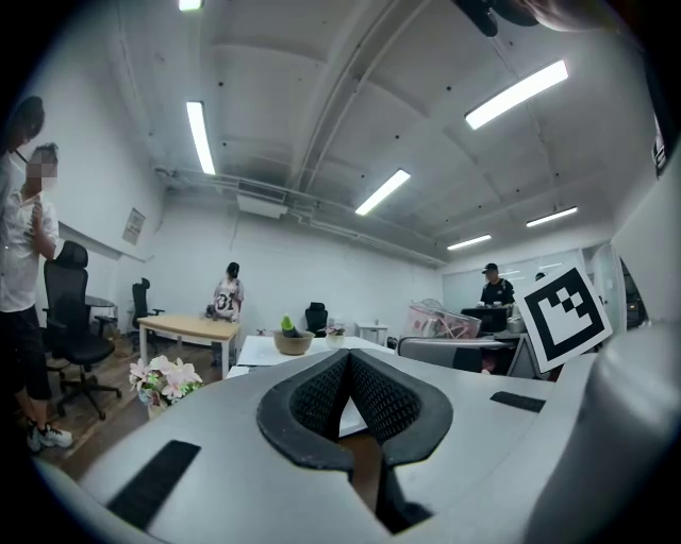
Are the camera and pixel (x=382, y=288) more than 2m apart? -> Yes
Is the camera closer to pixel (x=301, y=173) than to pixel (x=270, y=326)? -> Yes
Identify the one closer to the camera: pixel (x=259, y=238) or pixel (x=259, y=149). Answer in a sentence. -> Pixel (x=259, y=149) is in front.
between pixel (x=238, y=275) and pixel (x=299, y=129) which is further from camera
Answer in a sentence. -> That's pixel (x=238, y=275).
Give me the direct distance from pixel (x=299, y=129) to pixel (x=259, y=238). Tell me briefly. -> Approximately 2.30m.
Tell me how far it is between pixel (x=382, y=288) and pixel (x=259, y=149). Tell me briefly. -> Somewhere around 4.23m.
